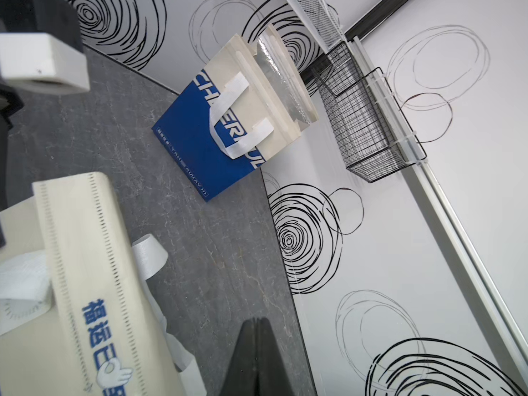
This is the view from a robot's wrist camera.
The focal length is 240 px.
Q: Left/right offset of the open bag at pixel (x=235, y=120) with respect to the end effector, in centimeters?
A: 4.2 centimeters to the left.
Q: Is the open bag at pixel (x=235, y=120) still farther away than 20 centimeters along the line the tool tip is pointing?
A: yes
